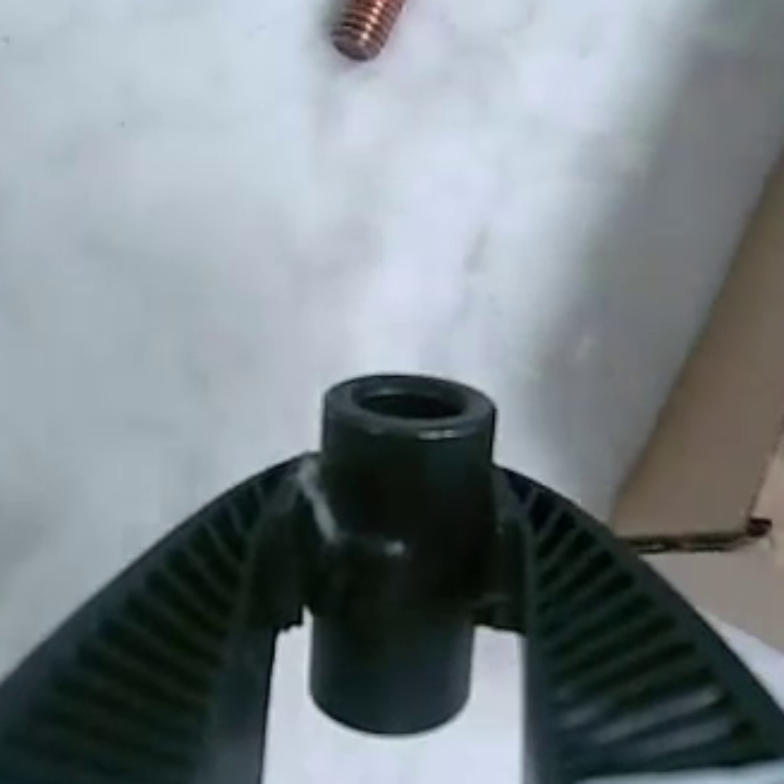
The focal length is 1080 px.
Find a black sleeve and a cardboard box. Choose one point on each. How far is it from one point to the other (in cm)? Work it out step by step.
Black sleeve: at (405, 450), depth ~ 11.2 cm
Cardboard box: at (718, 405), depth ~ 15.8 cm
Difference in the image plane ~ 4.4 cm
Depth difference = 15.8 - 11.2 = 4.6 cm
Distance = sqrt(difference in the image plane**2 + depth difference**2) = sqrt(4.4**2 + 4.6**2) = 6.4 cm
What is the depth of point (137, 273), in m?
0.17
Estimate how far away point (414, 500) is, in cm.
11.3
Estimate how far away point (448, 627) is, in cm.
11.8
